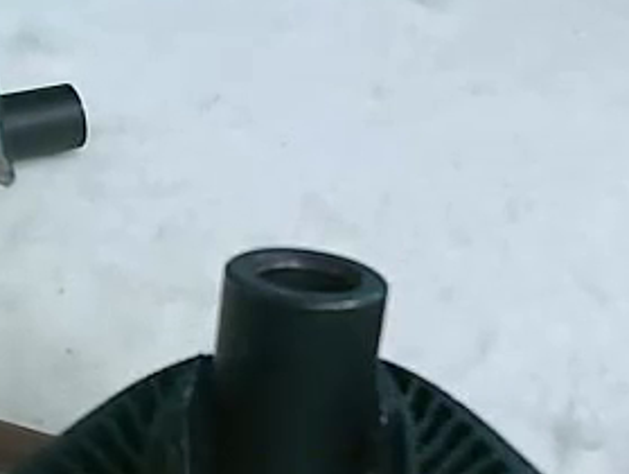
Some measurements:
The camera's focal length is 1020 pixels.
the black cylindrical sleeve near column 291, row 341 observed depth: 121 millimeters
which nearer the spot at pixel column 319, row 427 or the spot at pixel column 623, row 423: the spot at pixel column 319, row 427
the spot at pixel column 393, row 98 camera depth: 324 millimeters
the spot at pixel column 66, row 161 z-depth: 278 millimeters
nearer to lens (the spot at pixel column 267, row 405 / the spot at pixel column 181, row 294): the spot at pixel column 267, row 405
